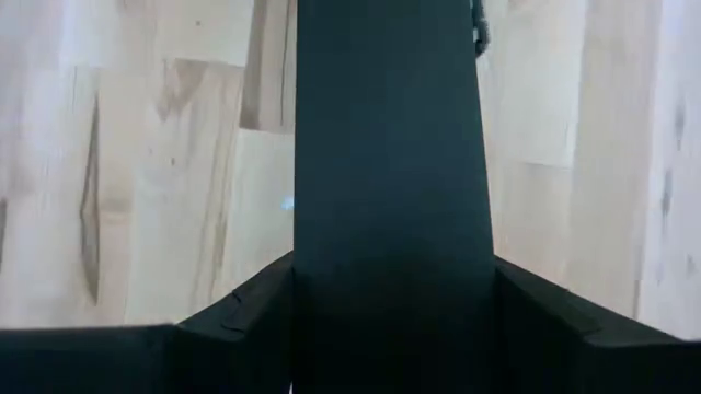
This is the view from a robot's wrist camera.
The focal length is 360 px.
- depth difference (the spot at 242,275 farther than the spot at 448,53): 88mm
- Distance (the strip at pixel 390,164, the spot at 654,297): 199mm
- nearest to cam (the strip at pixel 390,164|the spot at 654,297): the strip at pixel 390,164
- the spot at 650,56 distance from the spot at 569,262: 124mm
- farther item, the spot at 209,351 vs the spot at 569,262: the spot at 569,262
